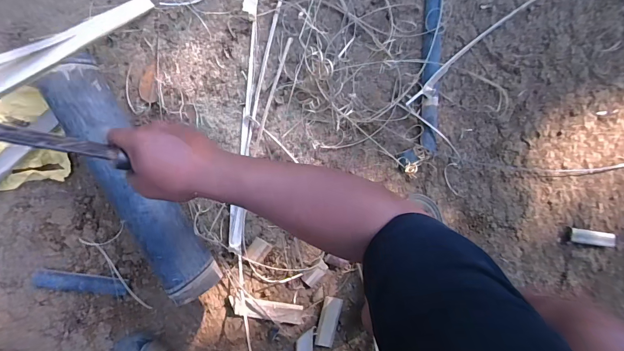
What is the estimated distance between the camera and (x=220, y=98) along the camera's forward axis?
0.650 meters

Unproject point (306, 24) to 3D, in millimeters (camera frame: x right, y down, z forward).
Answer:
(-9, -283, 628)

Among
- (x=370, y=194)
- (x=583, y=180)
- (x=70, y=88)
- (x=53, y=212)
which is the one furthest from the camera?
(x=583, y=180)

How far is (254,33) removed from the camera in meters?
0.641

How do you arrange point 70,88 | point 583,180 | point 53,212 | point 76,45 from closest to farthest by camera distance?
point 76,45 < point 70,88 < point 53,212 < point 583,180

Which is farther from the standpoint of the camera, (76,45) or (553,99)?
(553,99)

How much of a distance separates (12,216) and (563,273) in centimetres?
113.5

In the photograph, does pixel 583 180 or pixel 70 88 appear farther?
pixel 583 180

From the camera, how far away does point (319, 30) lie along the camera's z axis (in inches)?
25.04

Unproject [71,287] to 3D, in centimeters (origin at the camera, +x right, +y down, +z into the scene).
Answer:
(-45.5, 21.1, 65.2)

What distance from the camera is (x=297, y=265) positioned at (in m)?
0.683

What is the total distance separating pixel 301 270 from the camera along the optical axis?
2.239 feet

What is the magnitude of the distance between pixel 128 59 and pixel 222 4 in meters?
0.200

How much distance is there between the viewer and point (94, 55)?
61.5 centimetres

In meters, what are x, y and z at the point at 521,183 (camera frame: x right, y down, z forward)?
(0.443, 0.016, 0.702)

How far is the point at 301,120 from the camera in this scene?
658 millimetres

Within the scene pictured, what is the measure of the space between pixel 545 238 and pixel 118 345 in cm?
91.2

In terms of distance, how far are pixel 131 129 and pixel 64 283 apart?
46.8cm

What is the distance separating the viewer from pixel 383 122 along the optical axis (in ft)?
2.221

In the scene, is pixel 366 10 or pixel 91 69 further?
pixel 366 10

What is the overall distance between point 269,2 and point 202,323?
647 millimetres

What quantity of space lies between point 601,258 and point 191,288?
0.874m

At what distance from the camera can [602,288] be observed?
0.759 meters
